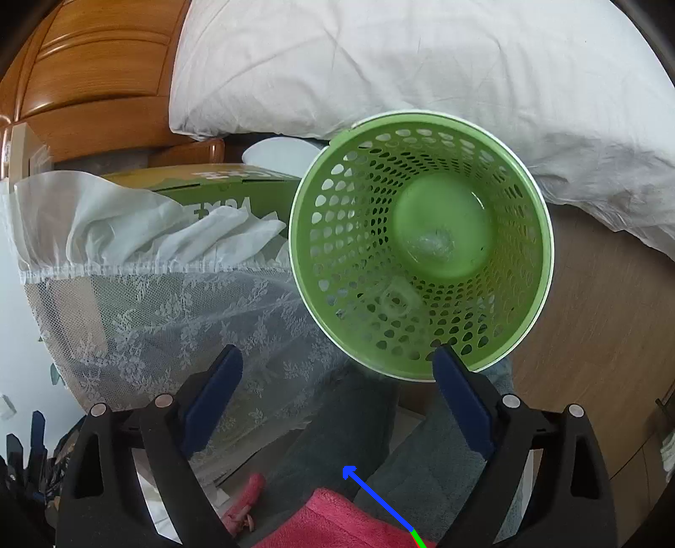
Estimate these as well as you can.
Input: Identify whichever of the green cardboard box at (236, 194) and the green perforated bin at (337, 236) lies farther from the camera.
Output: The green perforated bin.
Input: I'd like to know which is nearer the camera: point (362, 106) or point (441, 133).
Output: Point (441, 133).
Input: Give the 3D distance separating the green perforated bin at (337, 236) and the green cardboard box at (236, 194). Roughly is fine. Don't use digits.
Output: One hundred forty-one millimetres.
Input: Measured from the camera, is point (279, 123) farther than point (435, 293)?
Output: No.
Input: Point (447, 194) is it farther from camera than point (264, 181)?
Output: Yes.
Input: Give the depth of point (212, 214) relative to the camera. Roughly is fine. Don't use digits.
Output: Two hundred twenty-five millimetres.
